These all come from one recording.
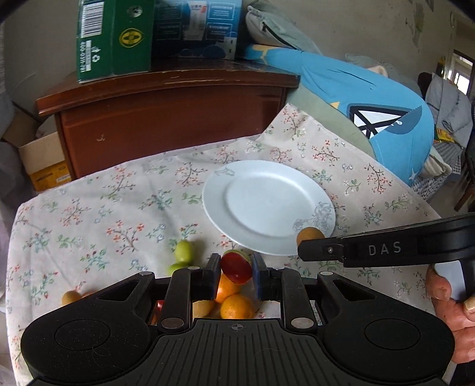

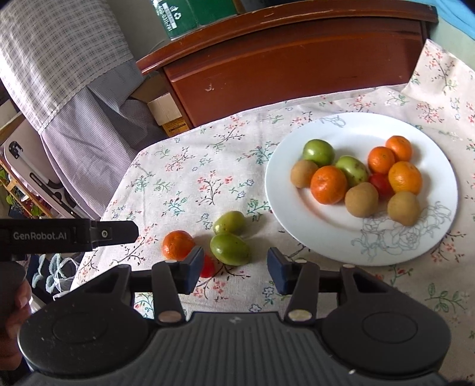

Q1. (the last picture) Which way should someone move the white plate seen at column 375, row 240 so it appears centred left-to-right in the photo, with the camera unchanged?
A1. left

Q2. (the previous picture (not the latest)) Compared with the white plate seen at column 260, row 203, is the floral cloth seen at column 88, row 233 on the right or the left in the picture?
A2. left

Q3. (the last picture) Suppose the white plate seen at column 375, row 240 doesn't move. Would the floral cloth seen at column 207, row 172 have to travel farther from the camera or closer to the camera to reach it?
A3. closer

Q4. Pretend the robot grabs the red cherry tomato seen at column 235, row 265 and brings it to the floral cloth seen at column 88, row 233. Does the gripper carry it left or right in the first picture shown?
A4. left

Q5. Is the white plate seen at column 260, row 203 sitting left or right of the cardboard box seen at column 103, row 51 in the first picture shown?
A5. right

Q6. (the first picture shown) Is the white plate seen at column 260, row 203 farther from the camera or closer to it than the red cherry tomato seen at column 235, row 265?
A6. farther

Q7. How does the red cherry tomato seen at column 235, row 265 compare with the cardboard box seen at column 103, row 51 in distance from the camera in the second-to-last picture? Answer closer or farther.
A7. closer

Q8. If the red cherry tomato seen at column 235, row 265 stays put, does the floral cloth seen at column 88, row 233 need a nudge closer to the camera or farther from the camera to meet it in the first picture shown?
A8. closer

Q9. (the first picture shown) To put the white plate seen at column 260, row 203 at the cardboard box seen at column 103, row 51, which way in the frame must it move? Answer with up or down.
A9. up

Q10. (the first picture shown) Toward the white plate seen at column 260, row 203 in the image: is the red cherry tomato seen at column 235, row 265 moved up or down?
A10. up

